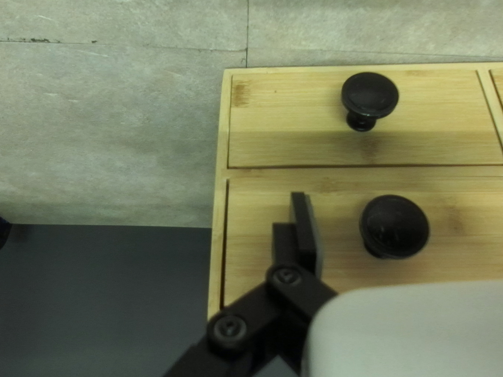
Q1. the knob, width
Use cm. Format: JSON
A1. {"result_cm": 3.1}

